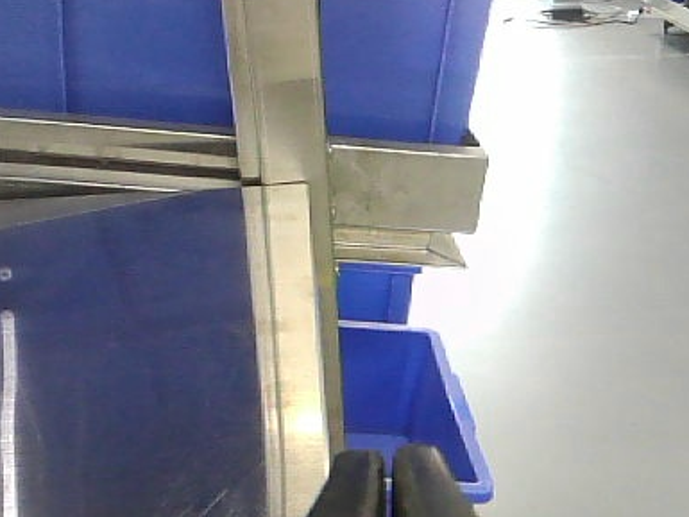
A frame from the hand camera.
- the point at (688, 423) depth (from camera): 1.64 m
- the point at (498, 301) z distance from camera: 2.09 m
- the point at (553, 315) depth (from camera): 2.02 m
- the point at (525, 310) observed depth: 2.05 m
